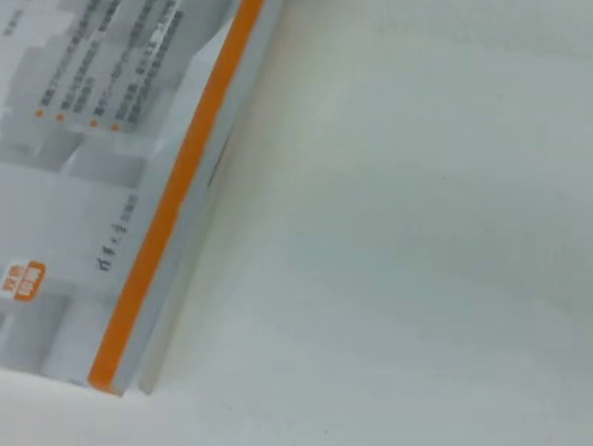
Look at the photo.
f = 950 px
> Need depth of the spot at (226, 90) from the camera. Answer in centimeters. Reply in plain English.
35 centimetres or so.
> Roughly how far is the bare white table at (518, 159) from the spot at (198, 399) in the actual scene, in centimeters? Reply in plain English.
That's roughly 15 centimetres.
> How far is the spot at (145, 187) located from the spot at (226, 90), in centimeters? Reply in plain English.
Approximately 5 centimetres.
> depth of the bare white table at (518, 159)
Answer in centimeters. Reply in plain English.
Maybe 35 centimetres.
